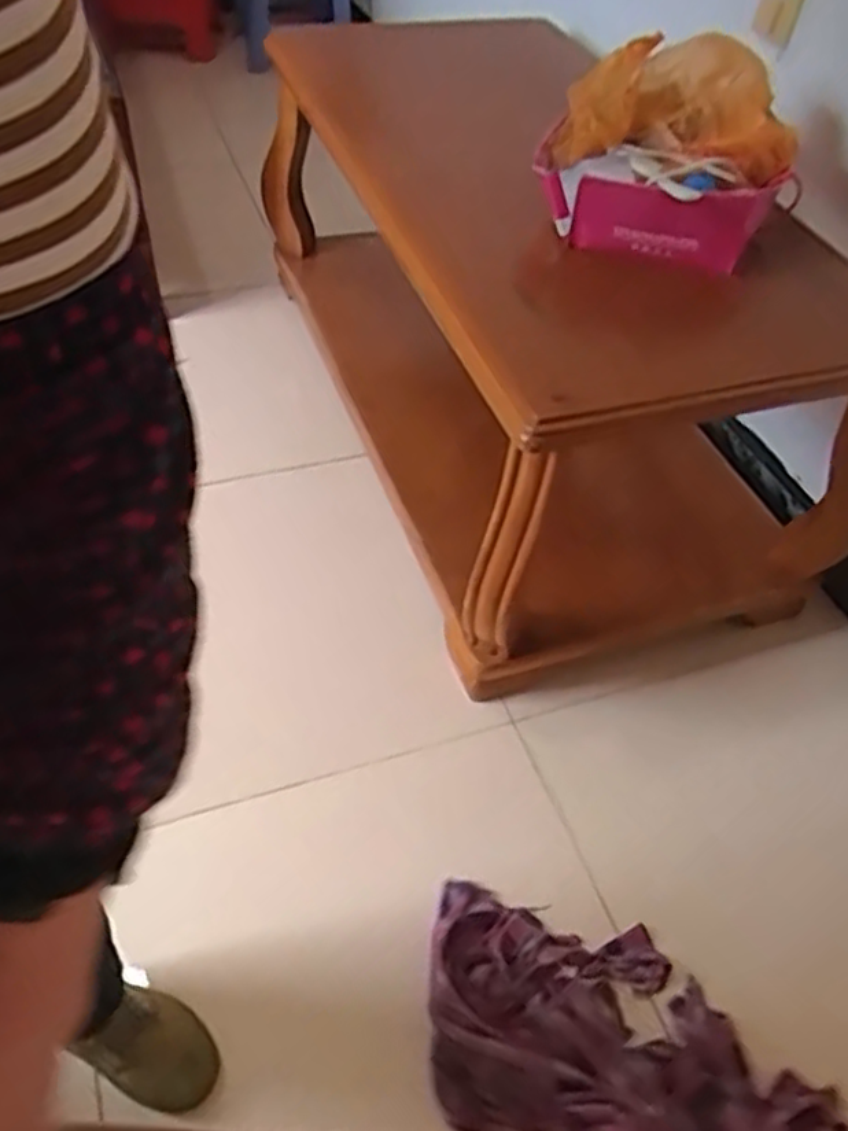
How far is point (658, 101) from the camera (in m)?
1.10
